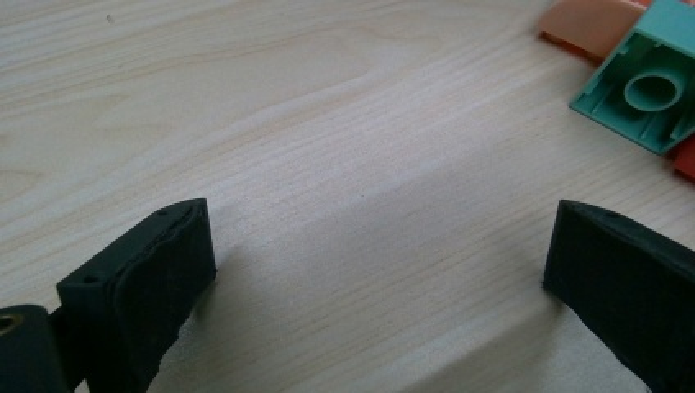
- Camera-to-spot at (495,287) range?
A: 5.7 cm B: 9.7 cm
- B
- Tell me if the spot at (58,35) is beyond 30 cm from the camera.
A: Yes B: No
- B
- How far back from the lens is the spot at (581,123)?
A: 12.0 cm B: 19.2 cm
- A
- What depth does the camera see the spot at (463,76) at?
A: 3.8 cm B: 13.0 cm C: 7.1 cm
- B
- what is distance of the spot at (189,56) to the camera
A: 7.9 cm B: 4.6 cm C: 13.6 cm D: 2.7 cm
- C
